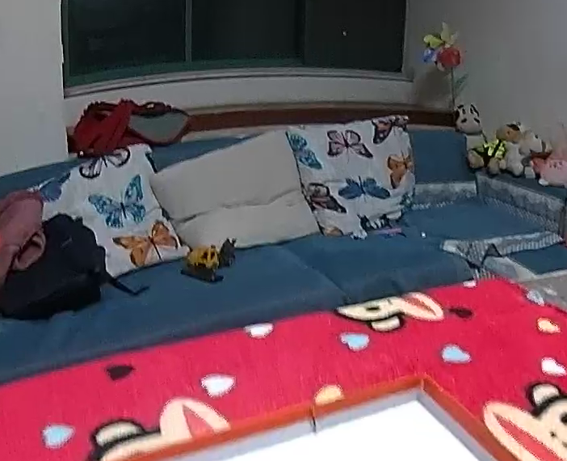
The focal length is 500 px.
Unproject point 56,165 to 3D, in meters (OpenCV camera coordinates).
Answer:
(-0.864, -0.301, 1.776)

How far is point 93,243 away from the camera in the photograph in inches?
59.37

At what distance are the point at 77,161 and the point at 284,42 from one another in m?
1.63

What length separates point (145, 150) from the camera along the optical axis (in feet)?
6.03

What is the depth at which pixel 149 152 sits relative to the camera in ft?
6.07

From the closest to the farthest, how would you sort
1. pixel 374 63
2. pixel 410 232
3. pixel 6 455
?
pixel 6 455
pixel 410 232
pixel 374 63

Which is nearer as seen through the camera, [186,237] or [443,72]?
[186,237]

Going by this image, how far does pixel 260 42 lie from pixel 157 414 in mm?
2776

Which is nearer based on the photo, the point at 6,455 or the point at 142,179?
the point at 6,455

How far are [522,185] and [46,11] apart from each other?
2.22 meters

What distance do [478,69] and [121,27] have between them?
6.447 ft

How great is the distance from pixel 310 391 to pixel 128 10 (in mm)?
2613

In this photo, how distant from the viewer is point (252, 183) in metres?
1.97

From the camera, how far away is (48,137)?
1.86m

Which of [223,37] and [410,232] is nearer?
[410,232]

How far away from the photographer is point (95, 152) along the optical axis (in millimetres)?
1849

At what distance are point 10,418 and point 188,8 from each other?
2.66 m

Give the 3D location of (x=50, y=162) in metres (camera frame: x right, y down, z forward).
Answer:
(-0.944, -0.336, 1.885)

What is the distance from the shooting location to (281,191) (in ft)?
6.65

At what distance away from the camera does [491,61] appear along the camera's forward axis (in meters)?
2.56

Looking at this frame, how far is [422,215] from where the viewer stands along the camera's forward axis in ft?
7.34

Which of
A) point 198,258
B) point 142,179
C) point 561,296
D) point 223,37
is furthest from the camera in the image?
point 223,37

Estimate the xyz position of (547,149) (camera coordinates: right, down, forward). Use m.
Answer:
(1.293, -0.492, 2.267)
